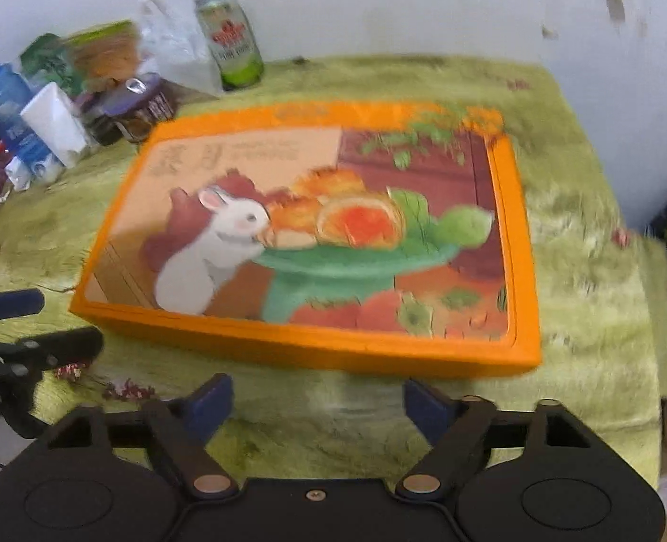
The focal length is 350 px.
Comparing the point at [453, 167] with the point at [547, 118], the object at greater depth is the point at [547, 118].
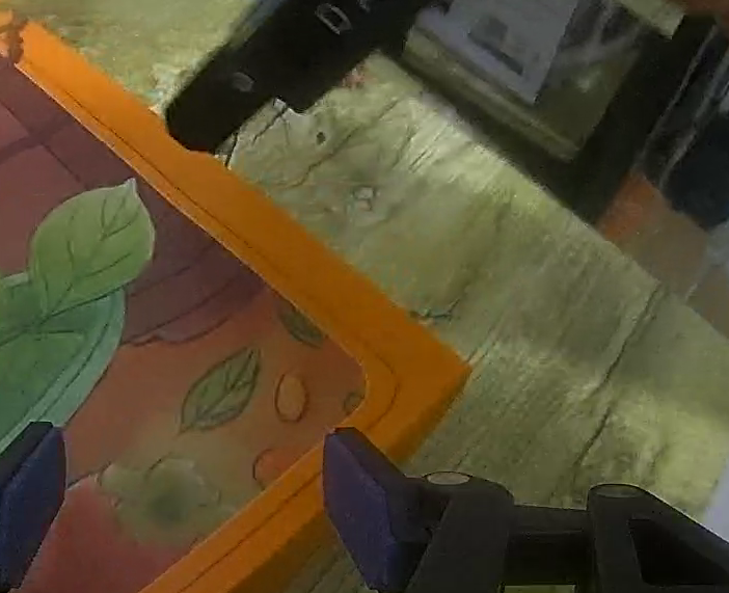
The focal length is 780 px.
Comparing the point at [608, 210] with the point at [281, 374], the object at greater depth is the point at [608, 210].
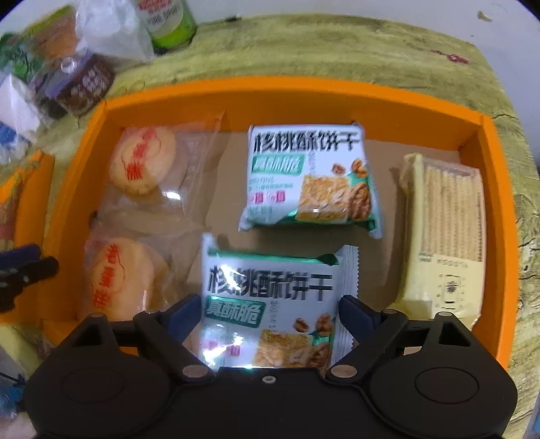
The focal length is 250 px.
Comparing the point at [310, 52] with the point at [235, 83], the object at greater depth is the point at [310, 52].
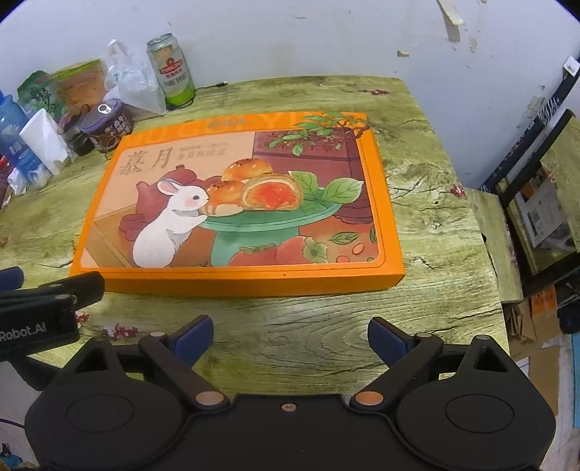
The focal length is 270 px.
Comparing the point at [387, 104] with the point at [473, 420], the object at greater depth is the point at [387, 104].
